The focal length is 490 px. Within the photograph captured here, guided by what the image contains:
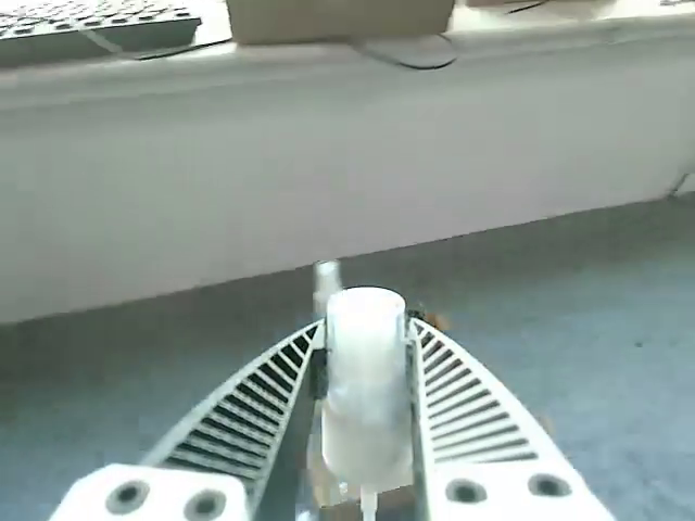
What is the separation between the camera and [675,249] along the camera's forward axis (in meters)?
0.621

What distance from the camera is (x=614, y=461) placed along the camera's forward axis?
41.3cm

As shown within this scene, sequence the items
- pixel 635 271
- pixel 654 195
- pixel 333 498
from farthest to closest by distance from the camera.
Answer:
1. pixel 654 195
2. pixel 635 271
3. pixel 333 498

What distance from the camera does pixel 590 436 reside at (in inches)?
16.93

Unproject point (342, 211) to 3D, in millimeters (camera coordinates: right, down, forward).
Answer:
(-5, -57, 572)

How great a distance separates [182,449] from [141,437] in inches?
15.57

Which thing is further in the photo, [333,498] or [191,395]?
[191,395]

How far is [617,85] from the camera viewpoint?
1.847 feet

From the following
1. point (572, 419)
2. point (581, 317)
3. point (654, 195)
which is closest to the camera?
point (572, 419)

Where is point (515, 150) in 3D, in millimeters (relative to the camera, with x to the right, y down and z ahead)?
(200, -131, 586)

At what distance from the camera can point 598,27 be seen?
1.552 feet

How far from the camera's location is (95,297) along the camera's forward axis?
54.2 centimetres

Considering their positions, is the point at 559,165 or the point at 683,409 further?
the point at 559,165

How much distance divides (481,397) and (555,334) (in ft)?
1.515

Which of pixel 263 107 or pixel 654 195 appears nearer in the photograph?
pixel 263 107

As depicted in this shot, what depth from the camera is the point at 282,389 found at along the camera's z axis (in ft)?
0.361

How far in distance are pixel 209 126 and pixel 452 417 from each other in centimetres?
43.0

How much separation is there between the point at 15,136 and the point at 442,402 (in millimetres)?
463

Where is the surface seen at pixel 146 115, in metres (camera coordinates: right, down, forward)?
(-0.181, -0.130, 0.443)

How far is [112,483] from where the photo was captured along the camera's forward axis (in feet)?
0.247

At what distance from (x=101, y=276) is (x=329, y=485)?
32.9 centimetres

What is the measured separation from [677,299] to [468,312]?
0.784 ft

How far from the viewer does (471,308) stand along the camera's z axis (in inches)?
21.55
